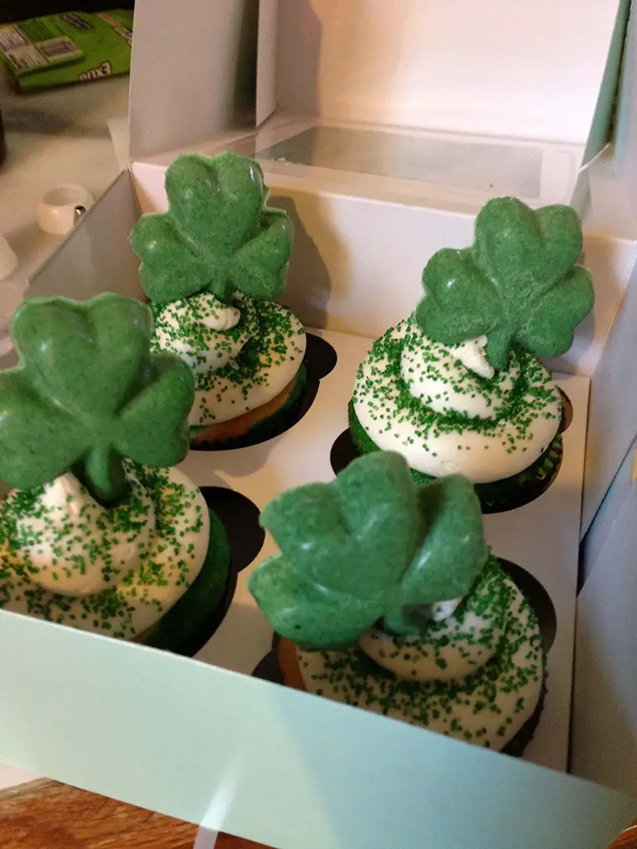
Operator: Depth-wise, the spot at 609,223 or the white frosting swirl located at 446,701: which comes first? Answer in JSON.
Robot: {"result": "white frosting swirl located at 446,701"}
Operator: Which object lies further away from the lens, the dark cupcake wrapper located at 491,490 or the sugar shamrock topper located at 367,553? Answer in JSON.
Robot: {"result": "dark cupcake wrapper"}
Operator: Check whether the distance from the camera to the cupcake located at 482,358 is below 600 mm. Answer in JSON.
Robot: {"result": true}
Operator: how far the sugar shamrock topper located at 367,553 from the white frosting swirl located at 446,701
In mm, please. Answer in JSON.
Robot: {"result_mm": 64}
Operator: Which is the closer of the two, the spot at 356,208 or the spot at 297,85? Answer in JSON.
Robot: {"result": "spot at 356,208"}
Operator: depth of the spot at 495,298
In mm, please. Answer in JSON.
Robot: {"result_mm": 360}
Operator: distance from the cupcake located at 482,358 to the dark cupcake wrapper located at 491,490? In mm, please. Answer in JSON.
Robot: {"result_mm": 48}
